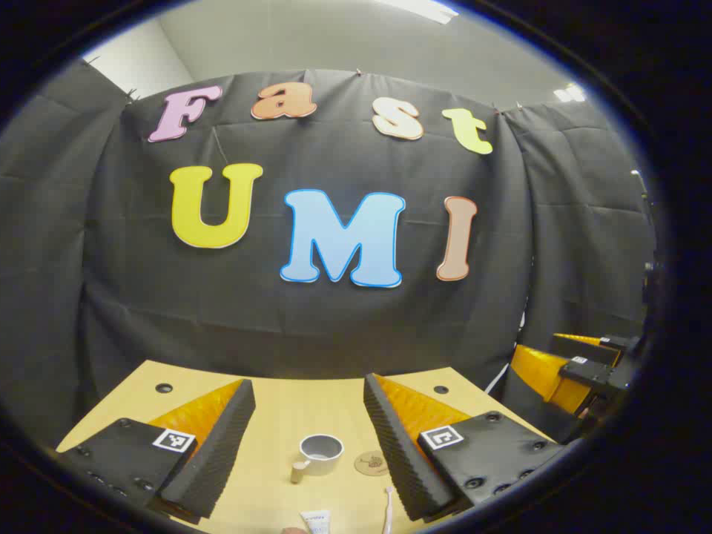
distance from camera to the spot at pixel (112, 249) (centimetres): 56.0
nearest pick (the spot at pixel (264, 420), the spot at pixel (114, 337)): spot at pixel (264, 420)
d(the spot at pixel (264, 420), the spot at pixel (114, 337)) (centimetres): 77.8
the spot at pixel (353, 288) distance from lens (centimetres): 77.5
